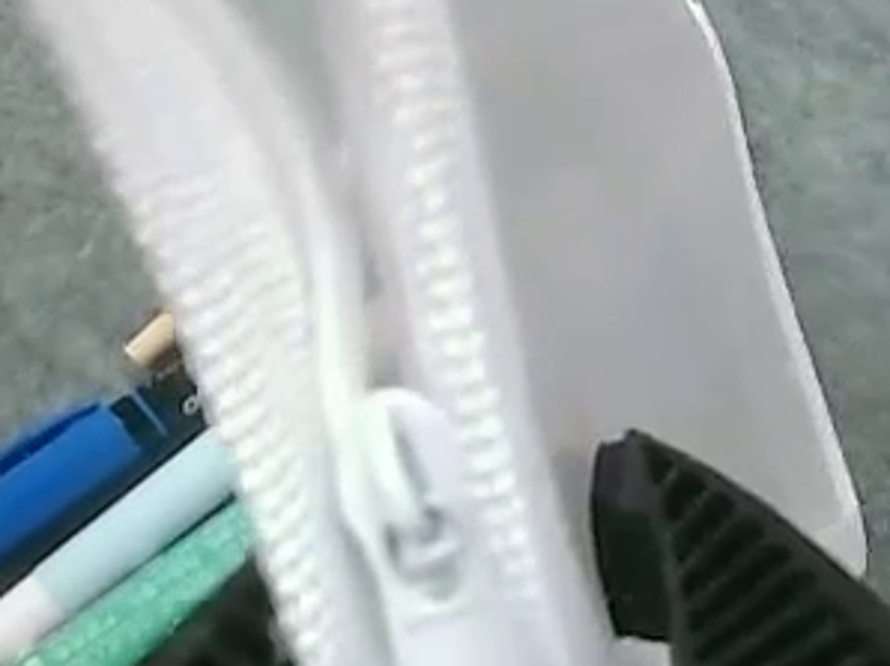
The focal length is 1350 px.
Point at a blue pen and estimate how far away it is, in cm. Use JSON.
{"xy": [37, 485], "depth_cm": 23.3}
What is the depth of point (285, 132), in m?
0.098
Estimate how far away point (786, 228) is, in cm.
29.1
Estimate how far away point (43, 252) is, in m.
0.251
